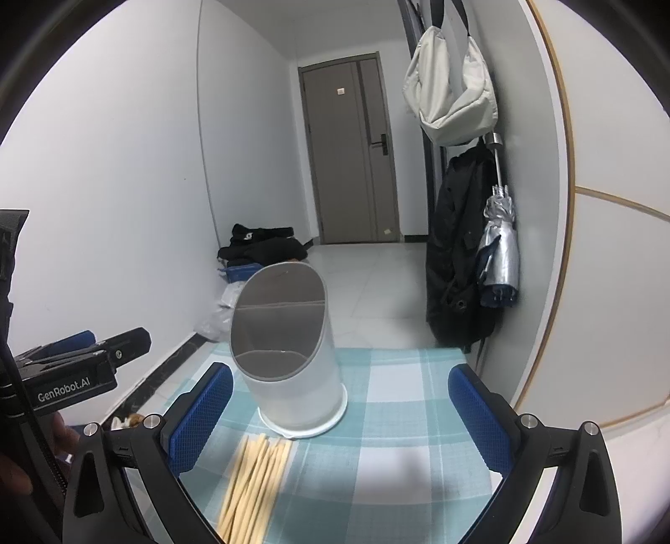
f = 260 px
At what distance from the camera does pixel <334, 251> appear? 97.6 inches
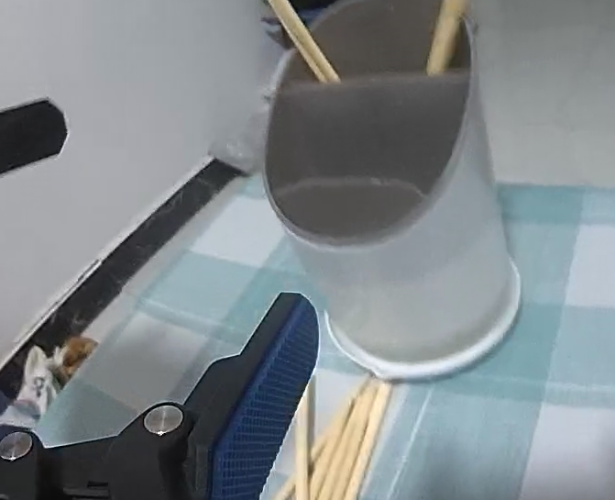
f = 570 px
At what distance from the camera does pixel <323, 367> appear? 13.1 inches
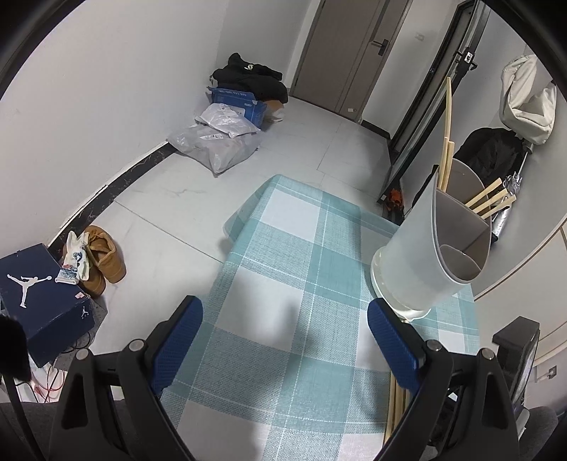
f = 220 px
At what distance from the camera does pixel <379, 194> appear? 48.9 inches
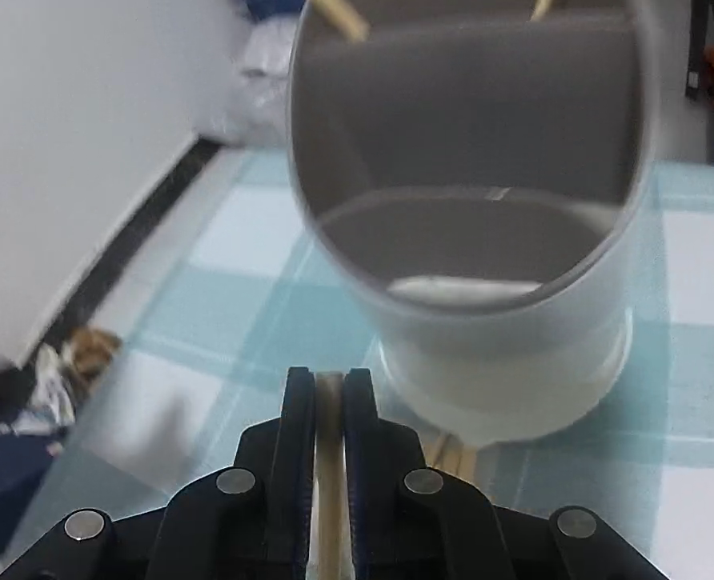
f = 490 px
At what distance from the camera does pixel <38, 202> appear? 33.4 inches
